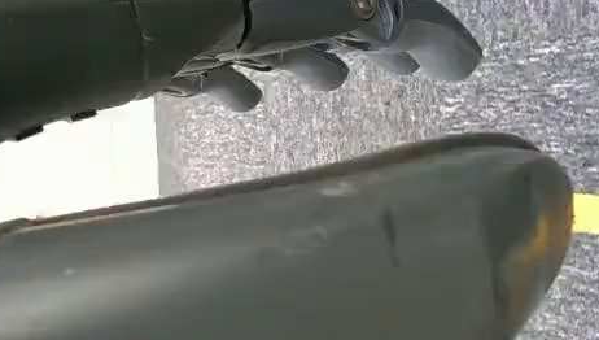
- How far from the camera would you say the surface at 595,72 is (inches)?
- around 23.6 in
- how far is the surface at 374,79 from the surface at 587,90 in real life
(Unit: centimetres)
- around 33.1 cm
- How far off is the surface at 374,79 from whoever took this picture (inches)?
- around 34.0 in
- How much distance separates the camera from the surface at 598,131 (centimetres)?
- around 60.1 cm
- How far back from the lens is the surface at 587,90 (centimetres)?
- around 60.7 cm
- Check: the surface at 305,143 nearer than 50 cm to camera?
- no
